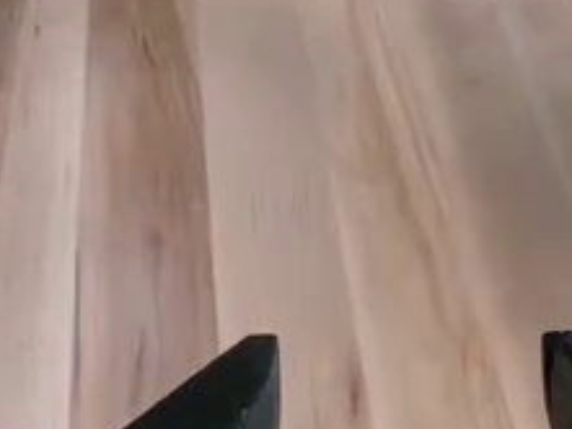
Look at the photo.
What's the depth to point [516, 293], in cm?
about 28 cm

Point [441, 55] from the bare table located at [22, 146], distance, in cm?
about 17 cm

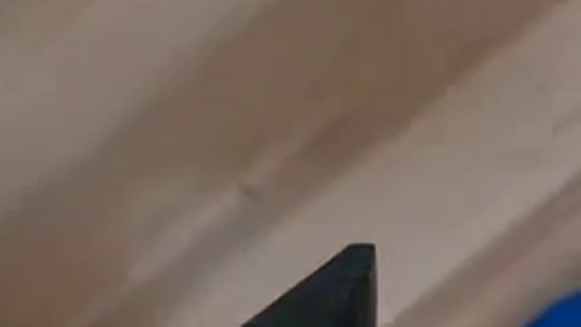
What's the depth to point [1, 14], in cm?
about 14 cm

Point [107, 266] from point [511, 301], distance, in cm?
about 9 cm

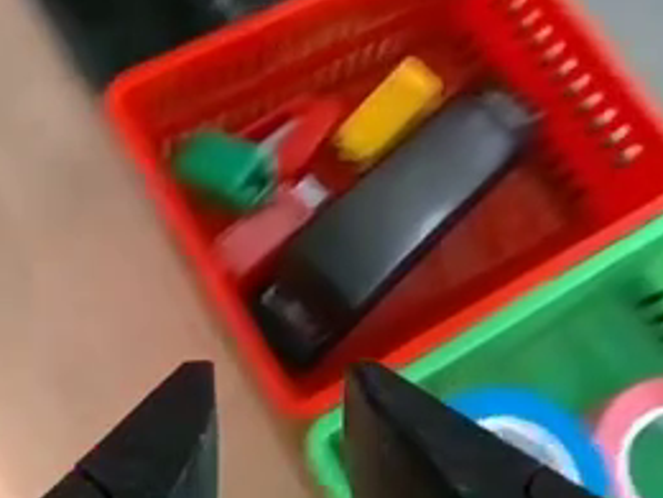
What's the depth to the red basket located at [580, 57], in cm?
about 28 cm

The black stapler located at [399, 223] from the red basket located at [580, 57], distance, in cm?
about 9 cm

